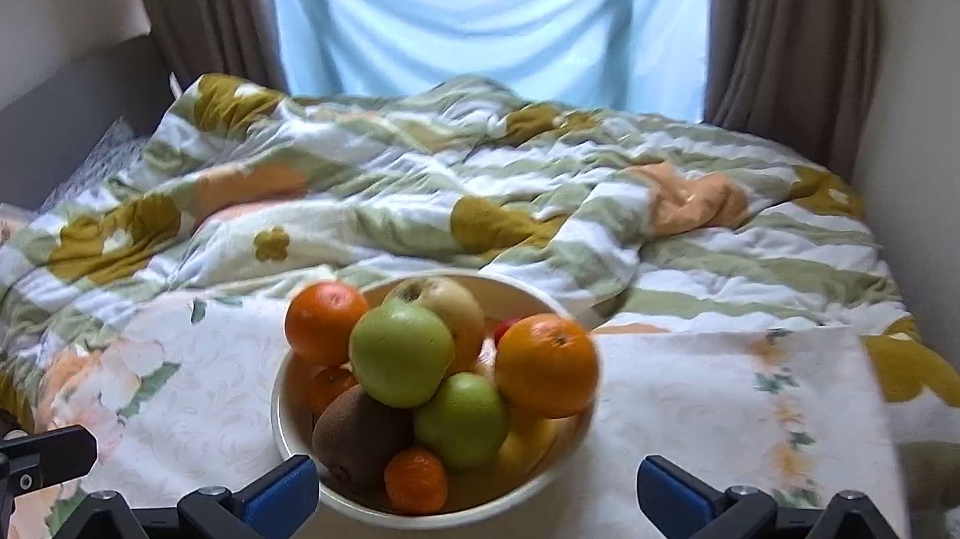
How wide should I open the fingers to get around the small mandarin? [m]
0.033

Work out how far the kiwi is from the camera's viewpoint. [m]
0.258

Tell me the distance from the viewpoint to the cream bowl. [m]
0.246

